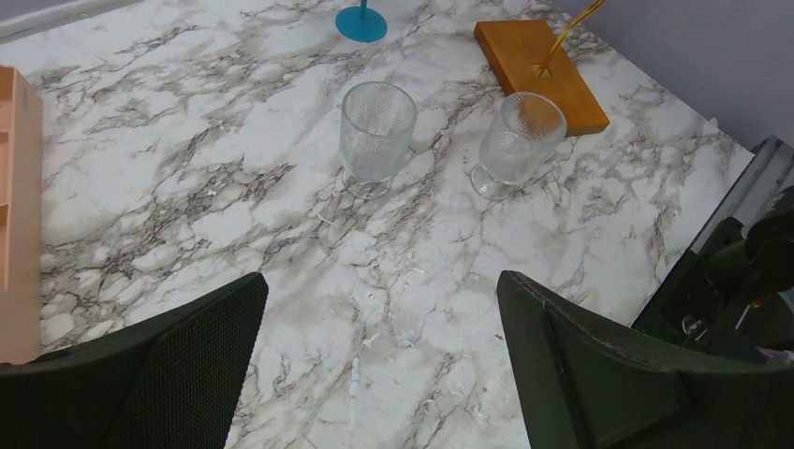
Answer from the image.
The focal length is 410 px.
Operator: how far ahead along the gripper direction is the marble near [191, 88]
Answer in inches. No need to be exact.
Robot: 14 inches
Operator: How far should the hand move laterally to line up with the marble near [191, 88]? Answer in inches. No need to be exact.
Robot: Left: 9 inches
